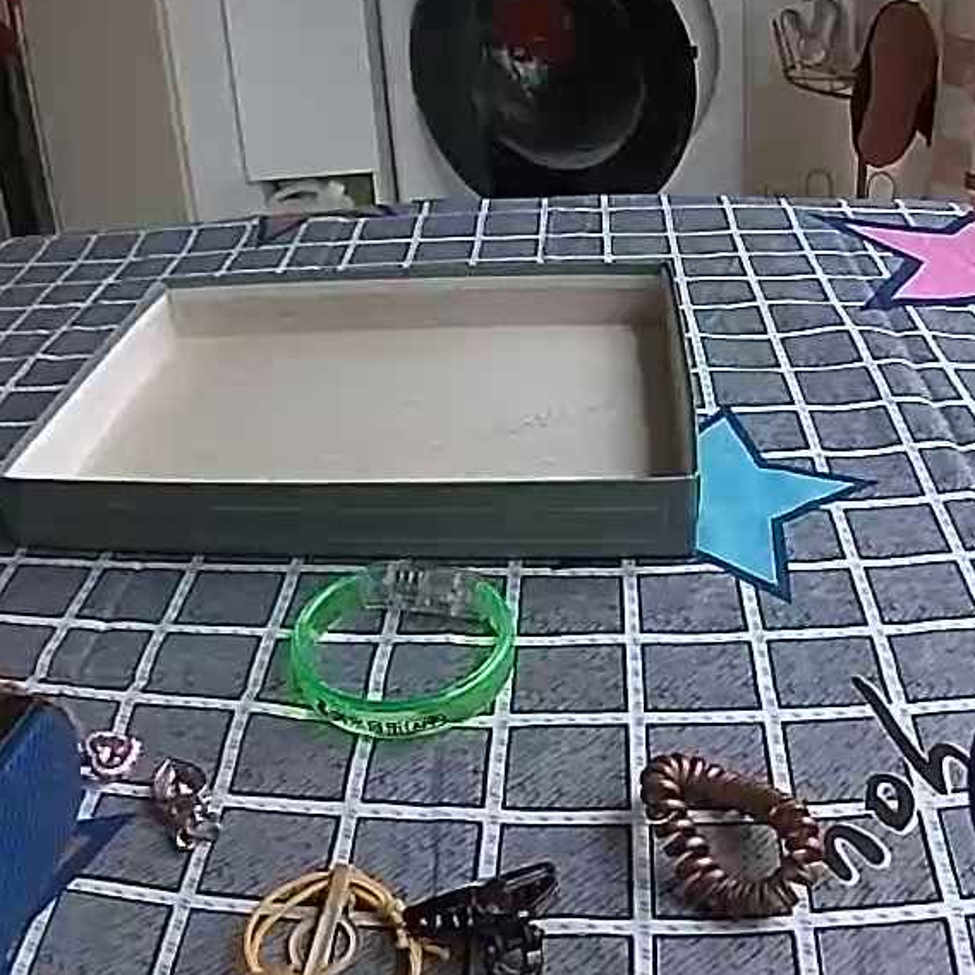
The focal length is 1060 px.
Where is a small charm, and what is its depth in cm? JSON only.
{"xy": [186, 799], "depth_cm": 29.6}
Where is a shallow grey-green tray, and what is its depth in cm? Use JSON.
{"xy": [342, 512], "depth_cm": 39.7}
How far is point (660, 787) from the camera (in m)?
0.279
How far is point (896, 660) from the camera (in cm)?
33.5
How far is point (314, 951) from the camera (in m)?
0.249
